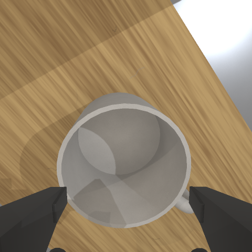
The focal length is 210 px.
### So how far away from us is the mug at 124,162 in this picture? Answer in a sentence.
The estimated depth of the mug at 124,162 from the camera is 8.8 in.

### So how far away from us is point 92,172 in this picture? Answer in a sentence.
The estimated depth of point 92,172 from the camera is 8.2 in.

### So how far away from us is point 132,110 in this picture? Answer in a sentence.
The estimated depth of point 132,110 from the camera is 8.3 in.

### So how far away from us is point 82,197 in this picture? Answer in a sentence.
The estimated depth of point 82,197 from the camera is 6.3 in.

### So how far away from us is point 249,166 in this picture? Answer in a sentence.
The estimated depth of point 249,166 from the camera is 9.4 in.

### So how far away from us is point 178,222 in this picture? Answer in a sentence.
The estimated depth of point 178,222 from the camera is 9.9 in.

